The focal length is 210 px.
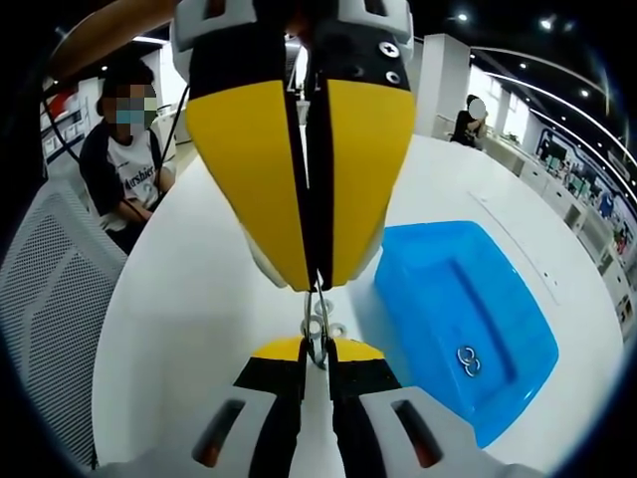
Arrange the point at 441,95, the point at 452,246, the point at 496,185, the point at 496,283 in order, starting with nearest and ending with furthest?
the point at 496,283, the point at 452,246, the point at 496,185, the point at 441,95

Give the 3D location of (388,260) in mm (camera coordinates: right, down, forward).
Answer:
(49, 12, 146)

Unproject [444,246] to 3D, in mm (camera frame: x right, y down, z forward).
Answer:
(123, 2, 184)

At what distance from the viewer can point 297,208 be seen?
0.137 feet

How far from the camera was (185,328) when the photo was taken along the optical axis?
136mm

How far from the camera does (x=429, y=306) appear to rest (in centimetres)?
16.2

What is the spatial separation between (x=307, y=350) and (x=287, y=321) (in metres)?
0.055

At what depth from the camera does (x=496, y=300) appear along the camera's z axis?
14.3 centimetres

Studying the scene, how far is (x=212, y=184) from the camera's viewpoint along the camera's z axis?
1.002 ft

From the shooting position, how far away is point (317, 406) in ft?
0.347

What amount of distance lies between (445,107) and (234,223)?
4401mm

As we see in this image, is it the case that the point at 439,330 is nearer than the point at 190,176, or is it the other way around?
the point at 439,330

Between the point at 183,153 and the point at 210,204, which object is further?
the point at 183,153

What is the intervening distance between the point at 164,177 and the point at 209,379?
89.2cm

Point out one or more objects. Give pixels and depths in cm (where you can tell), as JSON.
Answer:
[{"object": "container", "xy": [428, 278], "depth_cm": 18.4}, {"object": "thin metal tweezers", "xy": [323, 317]}, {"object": "seated person", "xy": [123, 149]}]

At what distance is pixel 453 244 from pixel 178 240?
0.995ft

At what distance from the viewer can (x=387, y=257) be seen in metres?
0.147

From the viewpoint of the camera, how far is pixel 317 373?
0.405ft
